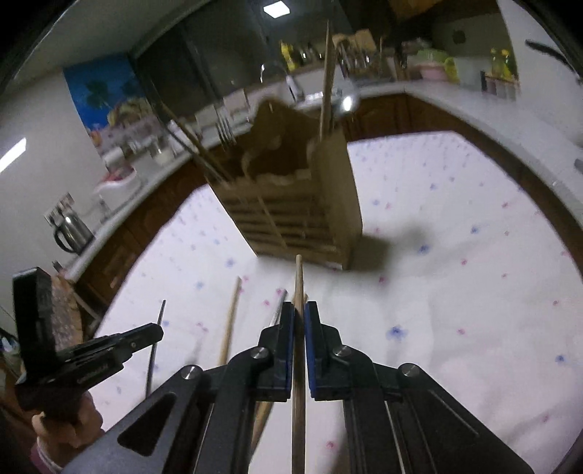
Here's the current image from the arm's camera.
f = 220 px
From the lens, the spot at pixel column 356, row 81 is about 113.5 centimetres away.
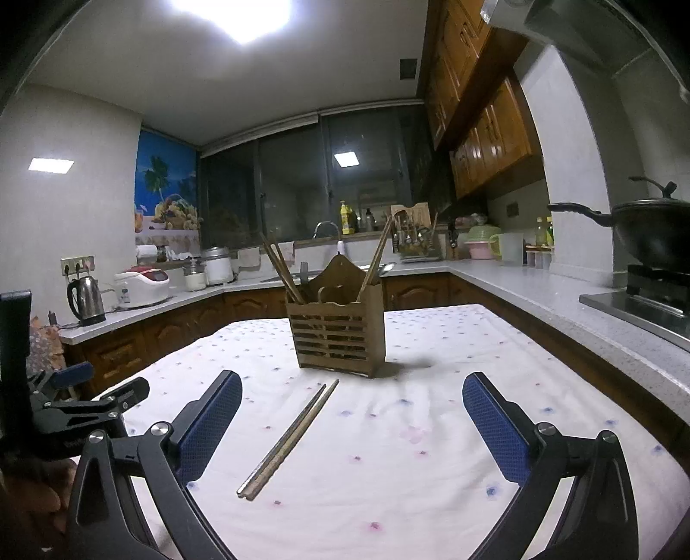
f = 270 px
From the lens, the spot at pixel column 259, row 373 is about 42.8 centimetres away.
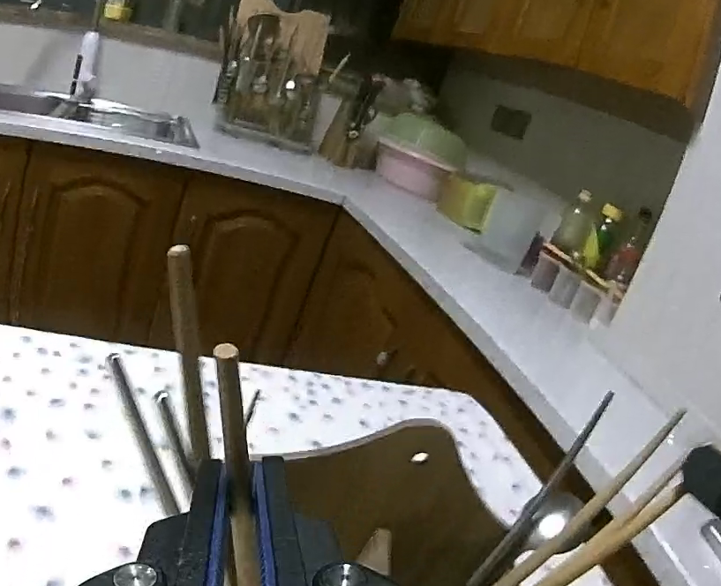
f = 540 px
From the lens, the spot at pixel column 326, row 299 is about 125.1 centimetres away.
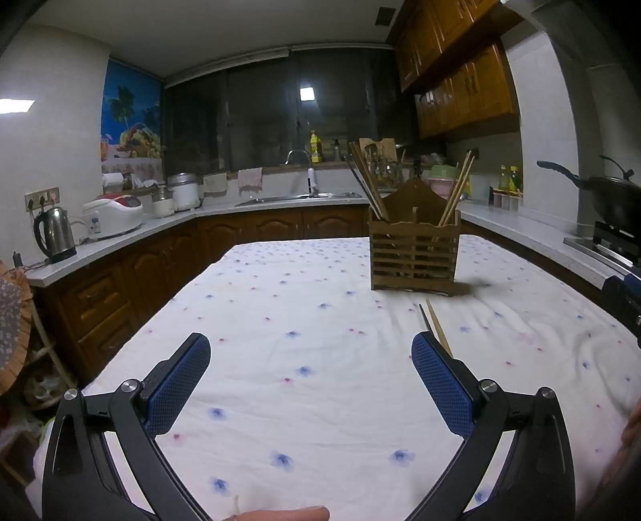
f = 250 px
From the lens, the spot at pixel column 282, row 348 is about 27.1 centimetres away.
